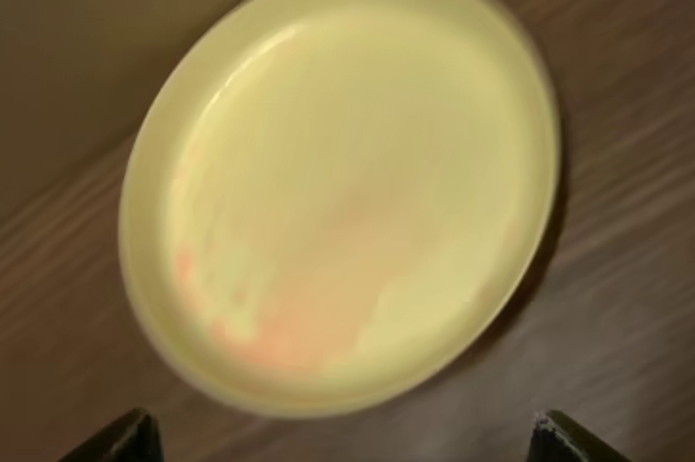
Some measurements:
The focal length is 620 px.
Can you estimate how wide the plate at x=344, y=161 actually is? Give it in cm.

19.7 centimetres

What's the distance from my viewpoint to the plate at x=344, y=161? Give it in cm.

26.6 centimetres

